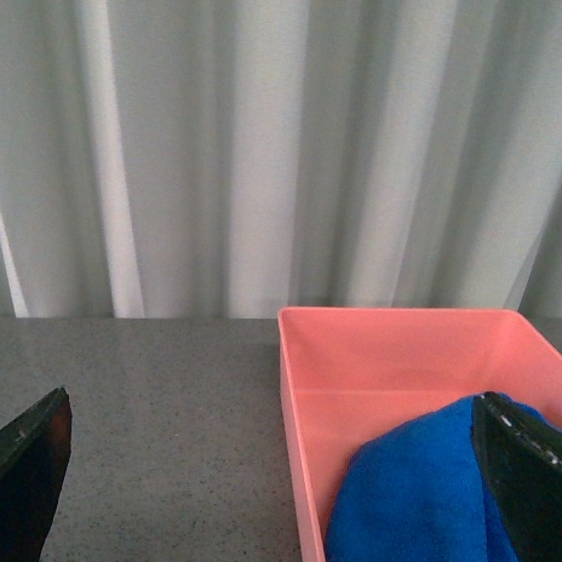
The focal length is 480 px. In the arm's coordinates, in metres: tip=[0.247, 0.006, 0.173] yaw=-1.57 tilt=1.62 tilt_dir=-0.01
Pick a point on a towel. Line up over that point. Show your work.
Towel: at (417, 510)
Going straight down, the gripper lands: below the picture
Gap right in the picture ≈ 0.120 m
Gap up in the picture ≈ 0.144 m
Picture right, in the arm's axes = (cos(yaw), sin(yaw)) = (cos(-1.57), sin(-1.57)) = (0.001, -1.000)
Picture up, in the arm's axes = (-sin(yaw), cos(yaw)) = (1.000, 0.001)
Move = gap right * picture right + gap up * picture up = 0.120 * (0.001, -1.000) + 0.144 * (1.000, 0.001) = (0.144, -0.120) m
New position = tip + move = (0.247, 0.006) + (0.144, -0.120) = (0.391, -0.114) m
Length of the move = sqrt(0.144^2 + (-0.120)^2) = 0.187 m
Lined up to begin with (within 0.02 m)? 0.187 >= 0.02, so no
